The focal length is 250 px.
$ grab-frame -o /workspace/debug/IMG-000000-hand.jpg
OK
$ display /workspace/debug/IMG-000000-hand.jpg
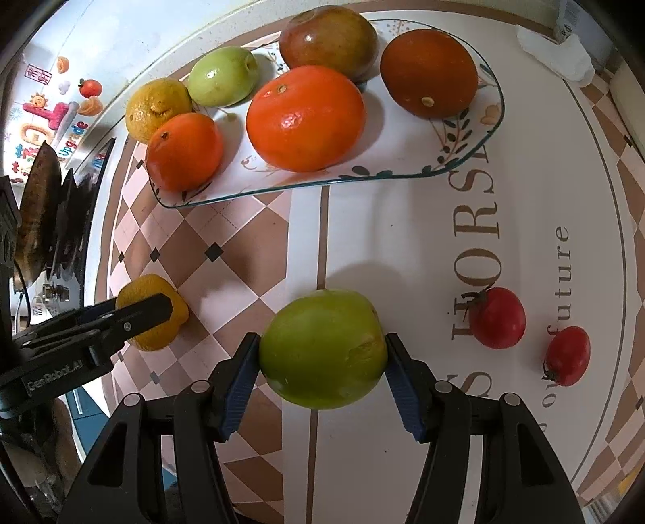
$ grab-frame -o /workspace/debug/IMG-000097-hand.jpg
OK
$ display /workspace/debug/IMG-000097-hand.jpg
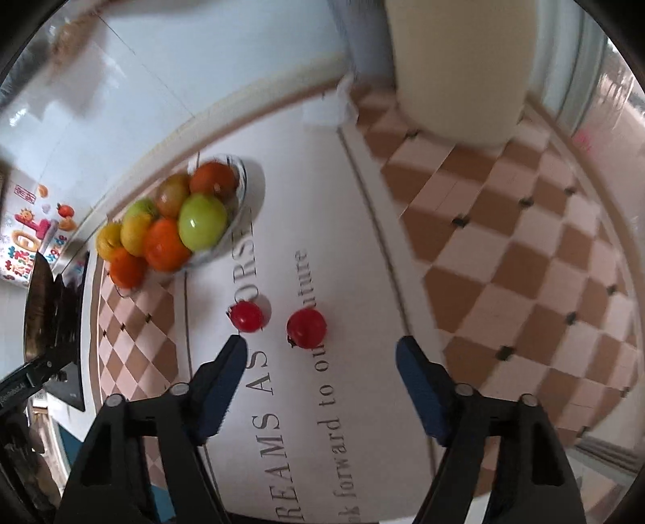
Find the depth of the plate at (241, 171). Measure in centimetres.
25.5 cm

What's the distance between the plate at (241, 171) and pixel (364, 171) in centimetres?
13.5 cm

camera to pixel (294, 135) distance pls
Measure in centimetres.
29.0 cm

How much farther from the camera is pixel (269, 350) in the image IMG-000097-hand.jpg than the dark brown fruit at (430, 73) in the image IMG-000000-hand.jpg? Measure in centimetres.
13.6 cm

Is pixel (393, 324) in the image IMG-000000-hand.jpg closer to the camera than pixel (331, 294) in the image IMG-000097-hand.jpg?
yes

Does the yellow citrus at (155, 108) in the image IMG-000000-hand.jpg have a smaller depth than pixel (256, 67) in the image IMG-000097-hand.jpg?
yes

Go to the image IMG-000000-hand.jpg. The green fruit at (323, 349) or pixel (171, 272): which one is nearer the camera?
the green fruit at (323, 349)

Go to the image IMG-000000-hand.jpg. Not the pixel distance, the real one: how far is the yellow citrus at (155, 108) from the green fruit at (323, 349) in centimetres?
20.2 cm

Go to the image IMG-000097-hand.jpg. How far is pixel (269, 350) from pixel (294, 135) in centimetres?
26.3 cm

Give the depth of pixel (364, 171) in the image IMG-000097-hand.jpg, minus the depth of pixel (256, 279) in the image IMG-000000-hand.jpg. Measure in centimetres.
8.4 cm

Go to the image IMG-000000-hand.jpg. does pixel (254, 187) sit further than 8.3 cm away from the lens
yes

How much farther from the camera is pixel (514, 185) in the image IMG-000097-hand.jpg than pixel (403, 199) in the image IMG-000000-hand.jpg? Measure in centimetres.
5.5 cm

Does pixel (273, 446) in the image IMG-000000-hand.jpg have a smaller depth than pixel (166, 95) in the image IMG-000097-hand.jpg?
yes

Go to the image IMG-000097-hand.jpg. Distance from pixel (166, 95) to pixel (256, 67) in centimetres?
15.4 cm

